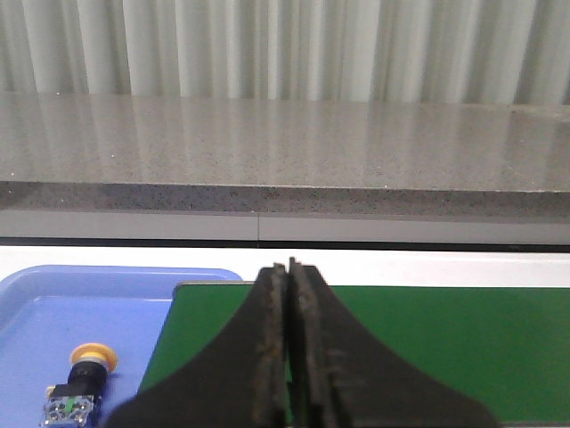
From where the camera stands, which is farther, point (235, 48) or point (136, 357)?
point (235, 48)

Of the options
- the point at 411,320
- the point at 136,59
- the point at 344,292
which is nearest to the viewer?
the point at 411,320

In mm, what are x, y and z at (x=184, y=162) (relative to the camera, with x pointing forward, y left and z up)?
(649, 150, 47)

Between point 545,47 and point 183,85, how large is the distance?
85.3 centimetres

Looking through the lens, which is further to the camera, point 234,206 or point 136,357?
point 234,206

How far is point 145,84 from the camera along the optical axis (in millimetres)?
1052

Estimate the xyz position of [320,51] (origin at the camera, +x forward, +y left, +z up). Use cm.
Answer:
(103.6, -8.2, 33.8)

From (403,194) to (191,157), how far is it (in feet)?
1.048

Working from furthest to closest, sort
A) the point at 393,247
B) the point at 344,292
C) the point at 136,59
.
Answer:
the point at 136,59, the point at 393,247, the point at 344,292

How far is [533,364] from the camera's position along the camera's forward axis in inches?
12.81

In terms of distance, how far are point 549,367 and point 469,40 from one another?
33.99 inches

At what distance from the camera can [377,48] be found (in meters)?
1.019

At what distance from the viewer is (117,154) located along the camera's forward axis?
671 mm

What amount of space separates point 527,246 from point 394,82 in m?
0.557

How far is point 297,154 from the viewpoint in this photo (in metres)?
0.695

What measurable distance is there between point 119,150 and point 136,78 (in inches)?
16.47

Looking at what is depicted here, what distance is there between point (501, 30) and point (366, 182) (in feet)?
2.167

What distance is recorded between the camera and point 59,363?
40.5 centimetres

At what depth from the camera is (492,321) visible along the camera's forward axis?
1.213ft

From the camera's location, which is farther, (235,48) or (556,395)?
(235,48)

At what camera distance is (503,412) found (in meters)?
0.285

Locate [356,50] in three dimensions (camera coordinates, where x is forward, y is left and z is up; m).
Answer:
(1.024, -0.166, 0.335)

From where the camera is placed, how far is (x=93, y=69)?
1.032 m
